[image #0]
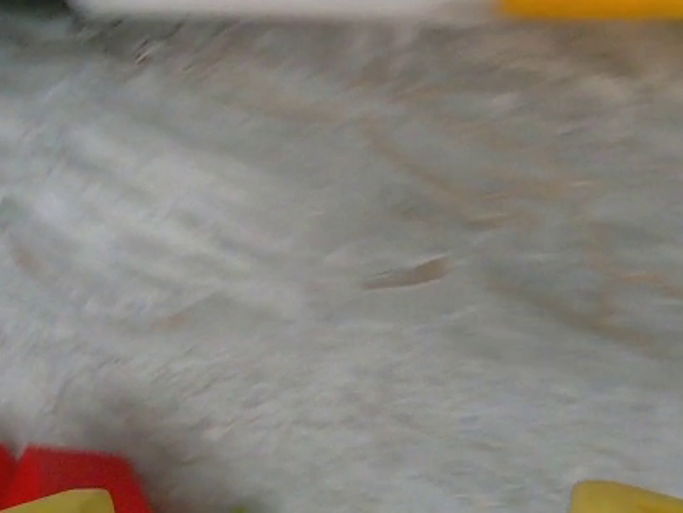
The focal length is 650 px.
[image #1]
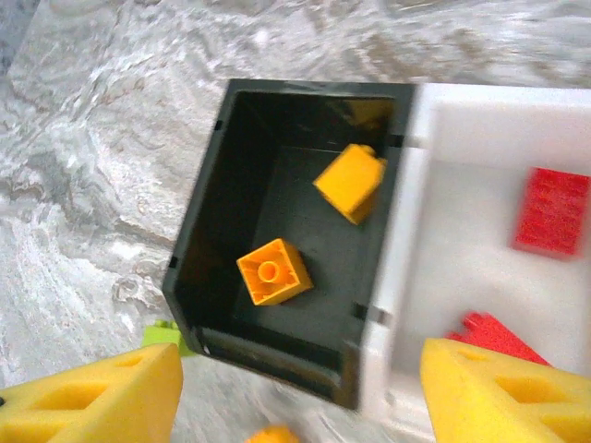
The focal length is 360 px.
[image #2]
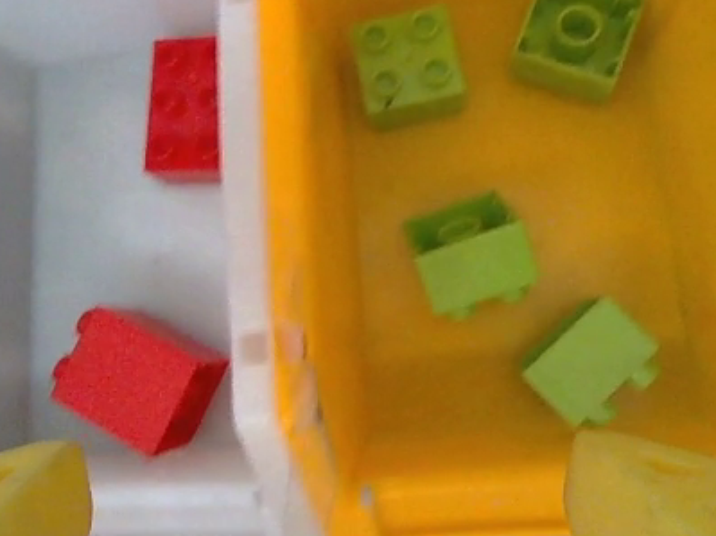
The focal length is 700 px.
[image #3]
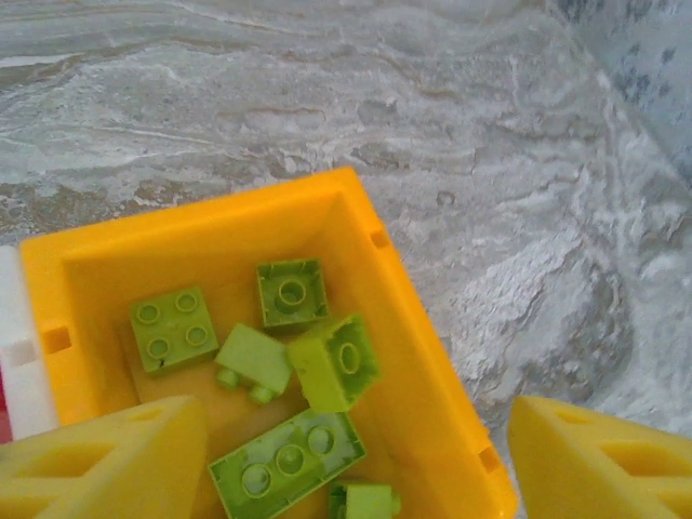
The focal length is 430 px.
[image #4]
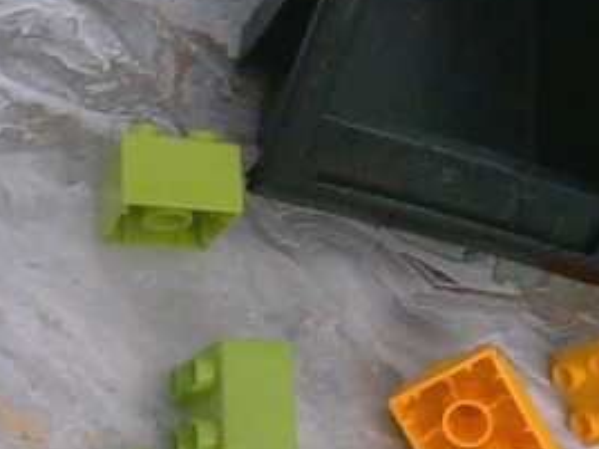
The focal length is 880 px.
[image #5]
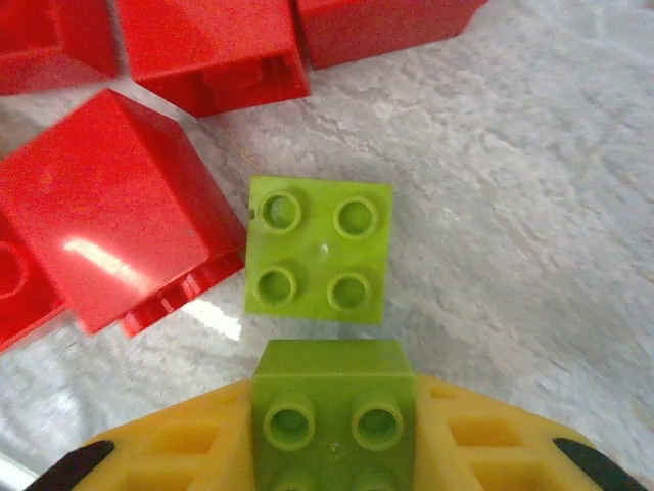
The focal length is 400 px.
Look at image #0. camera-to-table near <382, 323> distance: 18.8 centimetres
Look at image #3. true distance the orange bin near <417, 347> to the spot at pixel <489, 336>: 11.5 centimetres
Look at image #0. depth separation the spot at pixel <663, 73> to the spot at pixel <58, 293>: 5.1 centimetres
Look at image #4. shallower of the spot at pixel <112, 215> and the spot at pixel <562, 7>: the spot at pixel <112, 215>
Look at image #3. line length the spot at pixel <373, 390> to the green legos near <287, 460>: 5.0 centimetres
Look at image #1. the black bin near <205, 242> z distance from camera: 22.9 centimetres
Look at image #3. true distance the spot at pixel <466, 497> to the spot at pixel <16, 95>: 29.6 centimetres
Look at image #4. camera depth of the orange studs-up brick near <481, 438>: 24.0 centimetres
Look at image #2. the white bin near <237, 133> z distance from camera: 16.6 centimetres
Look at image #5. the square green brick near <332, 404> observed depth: 7.8 centimetres
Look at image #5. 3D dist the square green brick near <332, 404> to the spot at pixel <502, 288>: 5.7 centimetres
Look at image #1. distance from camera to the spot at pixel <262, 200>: 28.6 centimetres
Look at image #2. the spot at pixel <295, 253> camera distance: 16.0 centimetres
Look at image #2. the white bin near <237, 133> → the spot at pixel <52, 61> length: 13.3 centimetres
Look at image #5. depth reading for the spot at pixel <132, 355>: 11.3 centimetres
